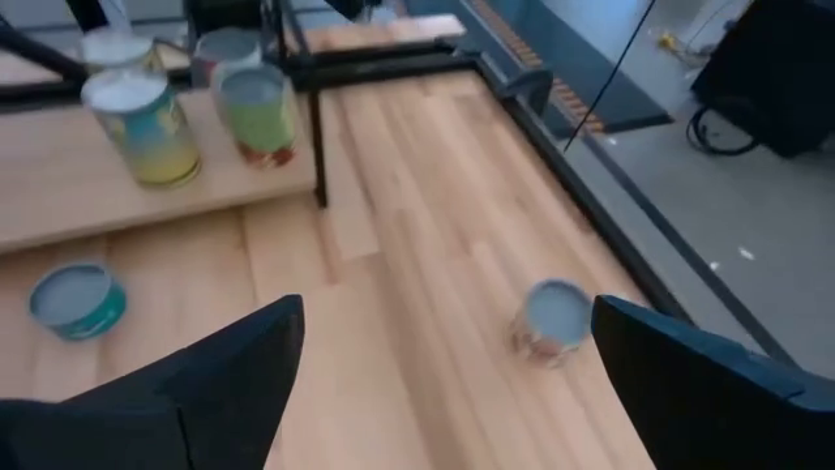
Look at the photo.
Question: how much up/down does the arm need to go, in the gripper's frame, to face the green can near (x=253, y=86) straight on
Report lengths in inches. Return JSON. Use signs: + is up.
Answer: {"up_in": 1.9}

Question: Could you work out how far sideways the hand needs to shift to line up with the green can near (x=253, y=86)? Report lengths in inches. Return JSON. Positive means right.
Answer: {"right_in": -6.6}

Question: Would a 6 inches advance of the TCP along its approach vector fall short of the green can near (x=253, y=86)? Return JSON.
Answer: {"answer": true}

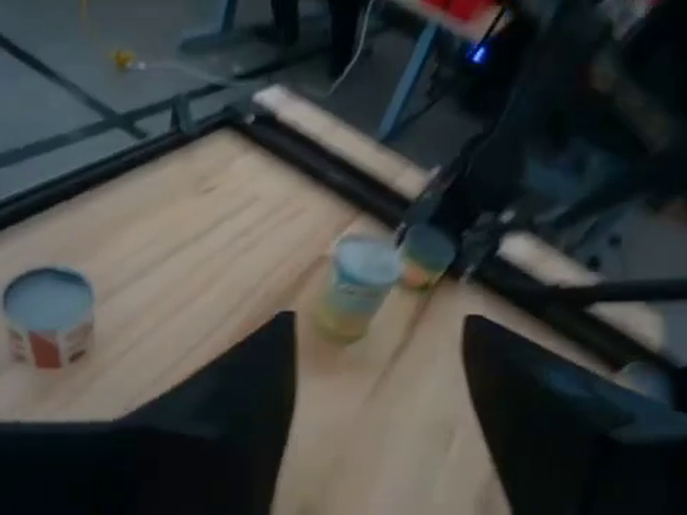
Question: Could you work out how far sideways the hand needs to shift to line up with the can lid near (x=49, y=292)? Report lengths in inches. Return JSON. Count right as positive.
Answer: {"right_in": -9.5}

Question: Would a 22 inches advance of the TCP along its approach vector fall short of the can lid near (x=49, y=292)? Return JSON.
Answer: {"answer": false}

